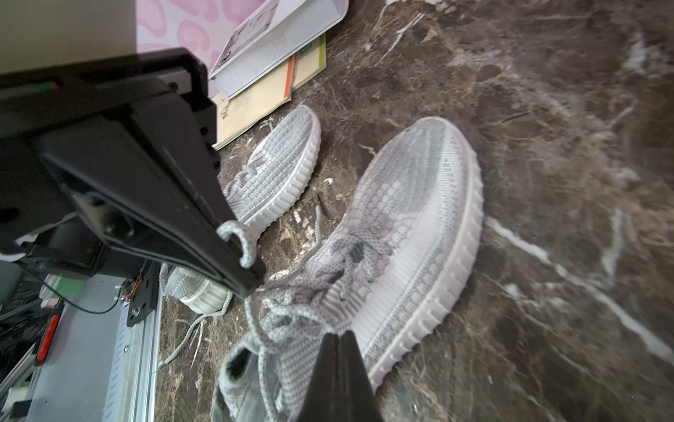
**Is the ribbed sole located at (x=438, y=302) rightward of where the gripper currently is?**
Yes.

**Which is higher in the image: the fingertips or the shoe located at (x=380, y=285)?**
The shoe located at (x=380, y=285).

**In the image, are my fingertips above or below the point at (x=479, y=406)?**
Above.

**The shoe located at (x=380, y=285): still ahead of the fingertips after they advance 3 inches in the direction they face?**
No.

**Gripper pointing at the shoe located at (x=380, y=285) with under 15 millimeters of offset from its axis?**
No.

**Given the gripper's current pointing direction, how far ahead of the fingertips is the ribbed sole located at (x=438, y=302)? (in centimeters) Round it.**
4

